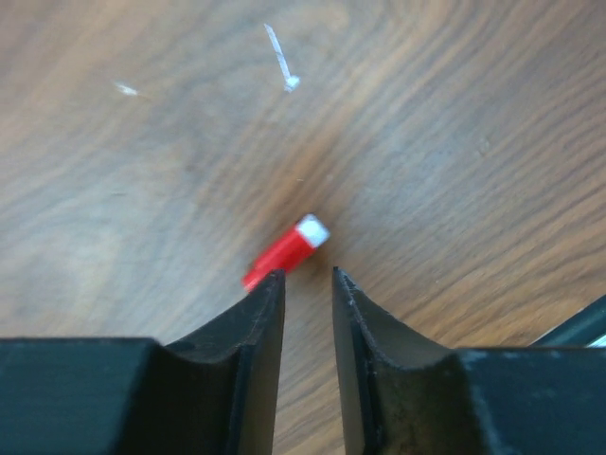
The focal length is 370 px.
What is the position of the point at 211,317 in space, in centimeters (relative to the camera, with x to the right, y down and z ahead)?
(-4.5, 3.8, 17.1)

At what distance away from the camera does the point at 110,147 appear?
0.149 m

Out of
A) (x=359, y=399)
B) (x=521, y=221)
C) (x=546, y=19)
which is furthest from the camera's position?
(x=521, y=221)

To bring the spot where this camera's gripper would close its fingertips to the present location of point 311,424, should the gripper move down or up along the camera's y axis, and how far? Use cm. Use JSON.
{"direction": "down", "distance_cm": 7.9}

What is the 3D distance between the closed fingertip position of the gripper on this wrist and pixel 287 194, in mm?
36

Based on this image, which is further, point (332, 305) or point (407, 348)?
point (332, 305)

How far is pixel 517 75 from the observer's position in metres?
0.145

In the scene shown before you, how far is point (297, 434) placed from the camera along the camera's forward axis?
0.626 ft

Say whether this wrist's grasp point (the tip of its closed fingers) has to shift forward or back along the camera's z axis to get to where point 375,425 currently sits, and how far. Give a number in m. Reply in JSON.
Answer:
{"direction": "back", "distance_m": 0.089}

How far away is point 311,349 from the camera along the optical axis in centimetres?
17.7

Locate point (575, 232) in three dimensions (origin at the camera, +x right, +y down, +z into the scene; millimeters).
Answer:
(118, 0, 164)

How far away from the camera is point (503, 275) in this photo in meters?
0.168

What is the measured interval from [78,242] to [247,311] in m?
0.105

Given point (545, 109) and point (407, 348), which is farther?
point (545, 109)

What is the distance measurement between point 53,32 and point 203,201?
3.23 inches

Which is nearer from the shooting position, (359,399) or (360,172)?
(359,399)

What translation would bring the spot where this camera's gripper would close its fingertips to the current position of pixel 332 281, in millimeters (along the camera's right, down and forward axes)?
(11, 2, 6)

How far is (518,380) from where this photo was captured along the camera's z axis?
0.032 m

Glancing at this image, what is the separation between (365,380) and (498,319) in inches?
5.37

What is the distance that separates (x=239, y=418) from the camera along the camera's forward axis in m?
0.061

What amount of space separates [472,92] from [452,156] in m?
0.026

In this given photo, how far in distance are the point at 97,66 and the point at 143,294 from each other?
0.095 meters

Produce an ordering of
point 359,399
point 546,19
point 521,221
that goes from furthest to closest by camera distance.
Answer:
point 521,221
point 546,19
point 359,399

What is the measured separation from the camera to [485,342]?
0.587 ft

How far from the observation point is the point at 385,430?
0.200 feet

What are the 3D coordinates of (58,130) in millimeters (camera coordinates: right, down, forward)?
(-101, -41, 147)

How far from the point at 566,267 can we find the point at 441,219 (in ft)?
0.212
